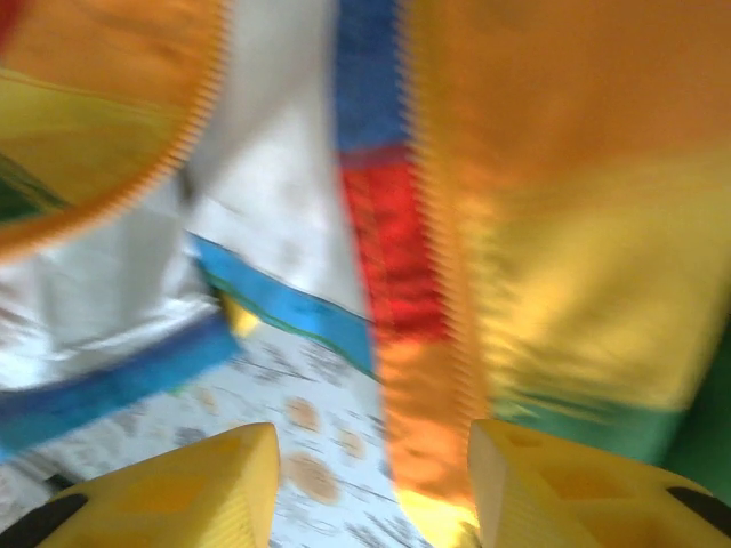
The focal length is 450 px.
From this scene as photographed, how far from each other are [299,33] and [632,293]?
0.12 metres

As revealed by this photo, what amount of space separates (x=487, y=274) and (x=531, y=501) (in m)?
0.06

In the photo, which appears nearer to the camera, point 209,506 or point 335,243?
point 209,506

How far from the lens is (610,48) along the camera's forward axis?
0.09 m

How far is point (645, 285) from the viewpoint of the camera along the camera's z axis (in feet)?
0.31

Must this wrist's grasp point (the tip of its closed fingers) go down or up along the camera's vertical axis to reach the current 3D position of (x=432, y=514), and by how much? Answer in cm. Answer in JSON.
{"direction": "down", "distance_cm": 5.0}

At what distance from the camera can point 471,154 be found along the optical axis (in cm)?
10.5

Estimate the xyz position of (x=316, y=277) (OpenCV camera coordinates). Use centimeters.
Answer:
(-1.9, 0.2, 16.3)

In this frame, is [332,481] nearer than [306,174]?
No

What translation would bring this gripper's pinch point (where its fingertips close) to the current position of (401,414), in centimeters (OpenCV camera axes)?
(1.0, 1.1, 5.4)

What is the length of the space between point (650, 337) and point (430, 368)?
0.199ft

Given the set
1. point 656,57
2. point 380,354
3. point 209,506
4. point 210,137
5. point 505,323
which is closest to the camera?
point 209,506

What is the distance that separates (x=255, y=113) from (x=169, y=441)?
0.23 metres

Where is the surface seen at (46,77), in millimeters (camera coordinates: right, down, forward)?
(-125, -76, 170)

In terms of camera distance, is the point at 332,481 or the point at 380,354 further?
the point at 332,481

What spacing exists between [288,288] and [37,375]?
11.8 centimetres

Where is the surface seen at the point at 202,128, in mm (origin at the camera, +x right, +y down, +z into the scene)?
(-65, -57, 174)

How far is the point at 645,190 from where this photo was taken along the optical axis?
3.43 inches

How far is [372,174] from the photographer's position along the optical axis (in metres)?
0.12

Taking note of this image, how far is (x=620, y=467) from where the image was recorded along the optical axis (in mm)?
68

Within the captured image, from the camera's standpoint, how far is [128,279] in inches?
7.22

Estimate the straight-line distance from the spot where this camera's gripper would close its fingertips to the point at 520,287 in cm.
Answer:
5.2

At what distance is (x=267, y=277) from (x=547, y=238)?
0.354 ft

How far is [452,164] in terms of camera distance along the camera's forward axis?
109 mm

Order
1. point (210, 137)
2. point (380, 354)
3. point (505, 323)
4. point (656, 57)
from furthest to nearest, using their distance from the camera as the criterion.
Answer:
1. point (210, 137)
2. point (380, 354)
3. point (505, 323)
4. point (656, 57)

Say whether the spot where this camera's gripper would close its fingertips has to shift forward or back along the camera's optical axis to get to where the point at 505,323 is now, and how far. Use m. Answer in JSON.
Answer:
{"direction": "forward", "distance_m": 0.024}

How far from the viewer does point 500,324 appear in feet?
0.39
